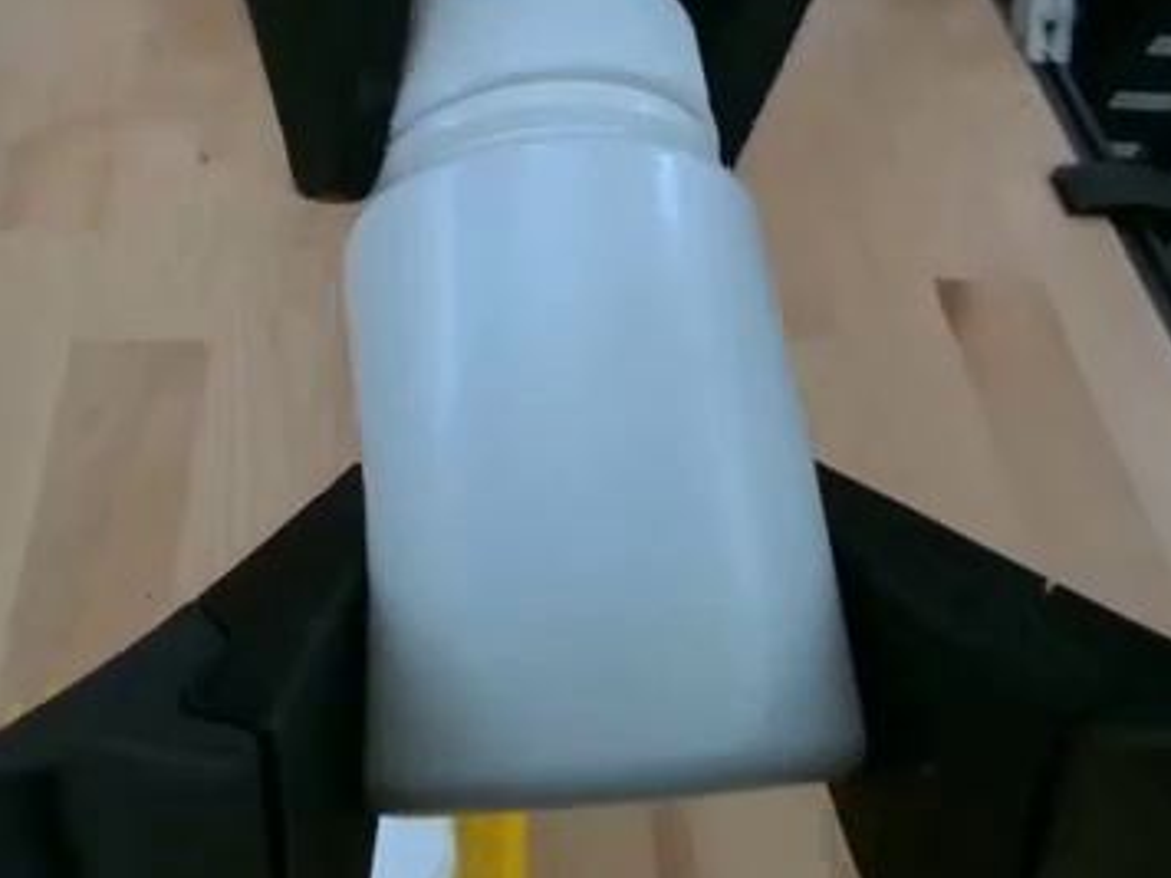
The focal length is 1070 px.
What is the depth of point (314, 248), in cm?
41.5
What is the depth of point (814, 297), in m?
0.418
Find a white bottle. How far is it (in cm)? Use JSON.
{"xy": [610, 636], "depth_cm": 7.1}
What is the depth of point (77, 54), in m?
0.474
